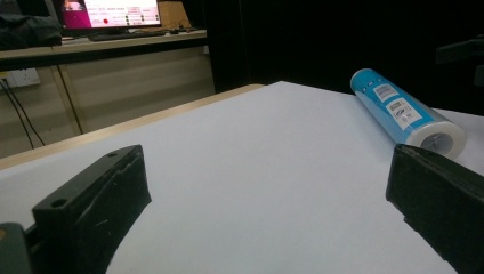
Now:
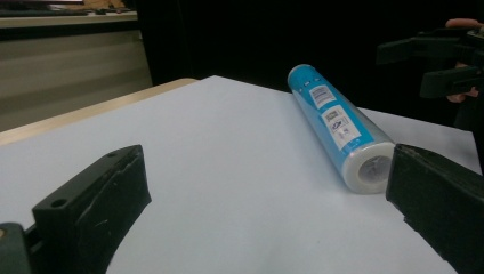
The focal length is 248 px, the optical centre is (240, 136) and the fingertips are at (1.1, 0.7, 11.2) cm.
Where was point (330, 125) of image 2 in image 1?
[394, 112]
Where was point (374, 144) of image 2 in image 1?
[435, 123]
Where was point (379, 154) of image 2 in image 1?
[439, 131]
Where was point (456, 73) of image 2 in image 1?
out of view
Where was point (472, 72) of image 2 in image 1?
out of view
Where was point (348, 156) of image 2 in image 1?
[410, 133]
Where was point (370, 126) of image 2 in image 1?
[431, 111]
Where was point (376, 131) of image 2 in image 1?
[436, 115]
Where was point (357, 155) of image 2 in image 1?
[419, 132]
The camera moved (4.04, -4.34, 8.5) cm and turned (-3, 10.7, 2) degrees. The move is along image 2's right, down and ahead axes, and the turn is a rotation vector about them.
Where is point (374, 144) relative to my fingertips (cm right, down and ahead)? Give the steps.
Match in image 1: (435, 123)
Lens distortion: small
Corrected for the turn = (435, 123) rotated by (3, -10.7, -2) degrees = (369, 107)
Disparity in y = 107 - 144 = -37 px
Pixels from centre = 107 - 136 = -29 px
Depth = (focal length · move down - pixels from centre · move ahead) / disparity = (248 · (-4.34) - (-29) · 8.5) / (-37) = (-1076.32 - (-246.5)) / (-37) = -829.82 / (-37) = 22.4 cm
Right of the camera = (x - centre x) · depth / focal length = (374 - 240) · 22.4 / 248 = 12.1 cm
Down from the camera = (y - centre y) · depth / focal length = (144 - 136) · 22.4 / 248 = 0.7 cm
Offset = (right, down, depth) - fingertips = (12.1, 0.7, 22.4) - (1.1, 0.7, 11.2) = (11.0, 0.0, 11.2) cm
Between the fingers? no
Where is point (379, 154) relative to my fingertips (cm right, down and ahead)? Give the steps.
Match in image 1: (439, 131)
Lens distortion: small
Corrected for the turn = (439, 131) rotated by (3, -10.7, -2) degrees = (372, 114)
Disparity in y = 114 - 154 = -40 px
Pixels from centre = 114 - 136 = -22 px
Depth = (focal length · move down - pixels from centre · move ahead) / disparity = (248 · (-4.34) - (-22) · 8.5) / (-40) = (-1076.32 - (-187)) / (-40) = -889.32 / (-40) = 22.2 cm
Right of the camera = (x - centre x) · depth / focal length = (379 - 240) · 22.2 / 248 = 12.4 cm
Down from the camera = (y - centre y) · depth / focal length = (154 - 136) · 22.2 / 248 = 1.6 cm
Offset = (right, down, depth) - fingertips = (12.4, 1.6, 22.2) - (1.1, 0.7, 11.2) = (11.3, 0.9, 11.0) cm
Between the fingers? no
